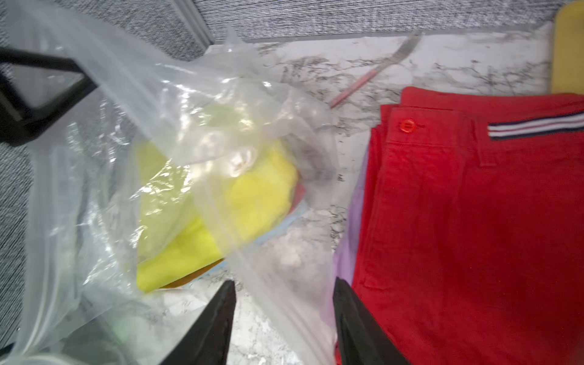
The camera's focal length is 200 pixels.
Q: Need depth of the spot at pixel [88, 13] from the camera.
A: 46.2 cm
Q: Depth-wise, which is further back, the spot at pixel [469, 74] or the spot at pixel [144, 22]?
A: The spot at pixel [144, 22]
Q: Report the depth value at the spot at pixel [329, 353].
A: 26.2 cm
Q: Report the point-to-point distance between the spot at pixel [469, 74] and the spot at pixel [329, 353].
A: 46.7 cm
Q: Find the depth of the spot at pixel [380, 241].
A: 21.3 cm
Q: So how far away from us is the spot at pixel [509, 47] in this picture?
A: 35.1 cm
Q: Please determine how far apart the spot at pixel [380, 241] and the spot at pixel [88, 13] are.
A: 72.5 cm
